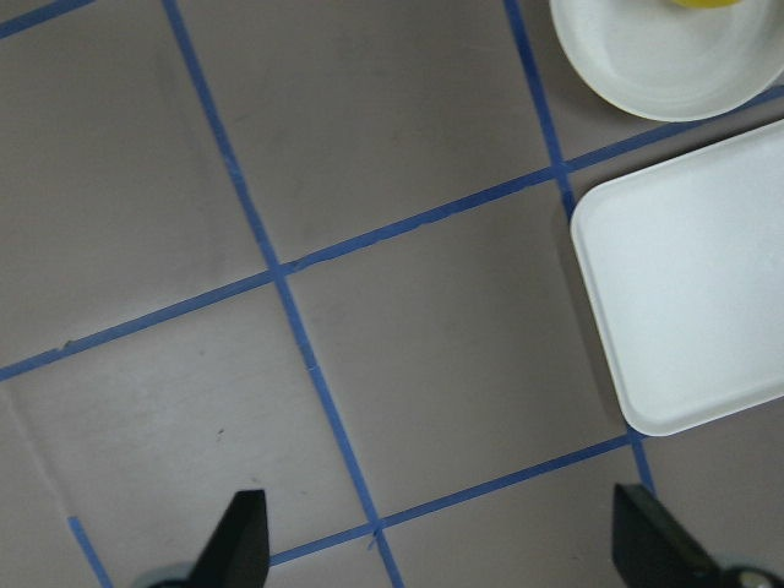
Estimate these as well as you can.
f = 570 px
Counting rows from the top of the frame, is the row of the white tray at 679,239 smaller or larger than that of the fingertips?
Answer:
smaller
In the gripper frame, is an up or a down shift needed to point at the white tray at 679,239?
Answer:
up
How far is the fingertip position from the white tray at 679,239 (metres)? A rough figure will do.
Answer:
0.39
